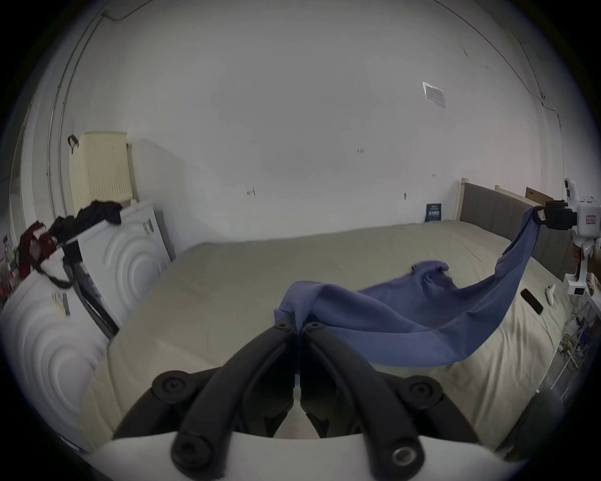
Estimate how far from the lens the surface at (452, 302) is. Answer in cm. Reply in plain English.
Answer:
The depth of the surface at (452, 302) is 38.4 centimetres.
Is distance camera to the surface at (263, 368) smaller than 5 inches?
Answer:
yep
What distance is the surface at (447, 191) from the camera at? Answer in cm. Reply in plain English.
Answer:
The depth of the surface at (447, 191) is 104.3 centimetres.
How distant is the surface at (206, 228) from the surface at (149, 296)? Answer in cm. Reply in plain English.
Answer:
Taking depth into account, the surface at (149, 296) and the surface at (206, 228) are 57.1 centimetres apart.
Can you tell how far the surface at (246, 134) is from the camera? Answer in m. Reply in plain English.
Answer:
From the lens, the surface at (246, 134) is about 0.811 metres away.
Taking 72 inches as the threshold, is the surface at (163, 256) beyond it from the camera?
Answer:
nope
